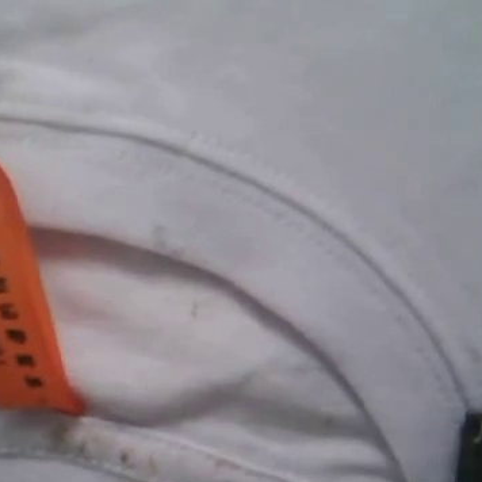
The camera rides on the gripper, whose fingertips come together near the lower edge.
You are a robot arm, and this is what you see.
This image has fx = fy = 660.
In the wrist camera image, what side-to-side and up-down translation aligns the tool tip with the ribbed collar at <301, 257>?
1.7 centimetres to the right, 4.0 centimetres up

